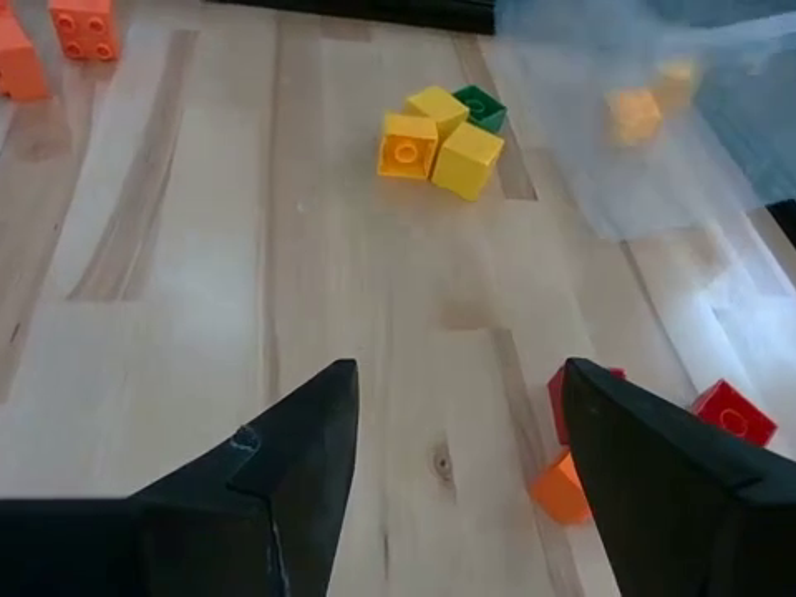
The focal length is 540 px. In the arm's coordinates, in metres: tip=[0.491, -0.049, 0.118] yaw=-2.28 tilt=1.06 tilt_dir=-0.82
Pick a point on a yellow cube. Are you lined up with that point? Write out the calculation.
Yellow cube: at (470, 150)
Spot straight below the gripper: (388, 553)
Offset right in the picture ≈ 0.035 m
Offset up in the picture ≈ 0.213 m
Picture right, in the arm's axes = (cos(yaw), sin(yaw)) = (cos(-2.28), sin(-2.28)) = (-0.651, -0.759)
Picture up, in the arm's axes = (-sin(yaw), cos(yaw)) = (0.759, -0.651)
Move = offset right × picture right + offset up × picture up = 0.035 × (-0.651, -0.759) + 0.213 × (0.759, -0.651) = (0.139, -0.165) m
New position = tip + move = (0.491, -0.049) + (0.139, -0.165) = (0.630, -0.214) m
Length of the move = √(0.139² + (-0.165)²) = 0.216 m
Lined up (within 0.02 m)? 0.216 ≥ 0.02, so no
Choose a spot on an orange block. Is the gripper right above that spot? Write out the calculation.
Orange block: at (98, 35)
Spot straight below the gripper: (388, 553)
Offset right in the picture ≈ -0.196 m
Offset up in the picture ≈ 0.280 m
Picture right, in the arm's axes = (cos(yaw), sin(yaw)) = (cos(-2.28), sin(-2.28)) = (-0.651, -0.759)
Picture up, in the arm's axes = (-sin(yaw), cos(yaw)) = (0.759, -0.651)
Move = offset right × picture right + offset up × picture up = -0.196 × (-0.651, -0.759) + 0.280 × (0.759, -0.651) = (0.340, -0.034) m
New position = tip + move = (0.491, -0.049) + (0.340, -0.034) = (0.831, -0.083) m
Length of the move = √(0.340² + (-0.034)²) = 0.342 m
Lined up (within 0.02 m)? 0.342 ≥ 0.02, so no
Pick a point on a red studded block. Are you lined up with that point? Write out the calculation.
Red studded block: at (725, 408)
Spot straight below the gripper: (388, 553)
Offset right in the picture ≈ 0.152 m
Offset up in the picture ≈ 0.064 m
Picture right, in the arm's axes = (cos(yaw), sin(yaw)) = (cos(-2.28), sin(-2.28)) = (-0.651, -0.759)
Picture up, in the arm's axes = (-sin(yaw), cos(yaw)) = (0.759, -0.651)
Move = offset right × picture right + offset up × picture up = 0.152 × (-0.651, -0.759) + 0.064 × (0.759, -0.651) = (-0.050, -0.157) m
New position = tip + move = (0.491, -0.049) + (-0.050, -0.157) = (0.441, -0.206) m
Length of the move = √((-0.050)² + (-0.157)²) = 0.165 m
Lined up (within 0.02 m)? 0.165 ≥ 0.02, so no
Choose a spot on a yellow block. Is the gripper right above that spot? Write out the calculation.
Yellow block: at (412, 135)
Spot straight below the gripper: (388, 553)
Offset right in the picture ≈ -0.001 m
Offset up in the picture ≈ 0.216 m
Picture right, in the arm's axes = (cos(yaw), sin(yaw)) = (cos(-2.28), sin(-2.28)) = (-0.651, -0.759)
Picture up, in the arm's axes = (-sin(yaw), cos(yaw)) = (0.759, -0.651)
Move = offset right × picture right + offset up × picture up = -0.001 × (-0.651, -0.759) + 0.216 × (0.759, -0.651) = (0.165, -0.140) m
New position = tip + move = (0.491, -0.049) + (0.165, -0.140) = (0.656, -0.189) m
Length of the move = √(0.165² + (-0.140)²) = 0.216 m
Lined up (within 0.02 m)? 0.216 ≥ 0.02, so no
